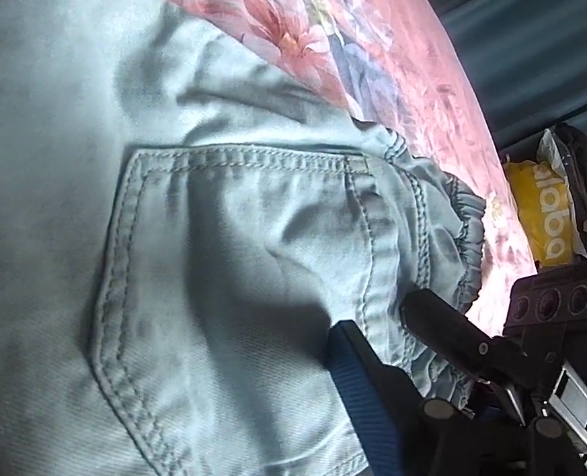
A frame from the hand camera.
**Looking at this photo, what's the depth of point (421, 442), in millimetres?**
82

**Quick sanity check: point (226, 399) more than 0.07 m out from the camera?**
yes

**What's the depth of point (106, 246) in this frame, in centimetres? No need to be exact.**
9

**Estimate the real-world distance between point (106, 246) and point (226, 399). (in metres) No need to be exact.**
0.05

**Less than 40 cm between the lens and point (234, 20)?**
yes

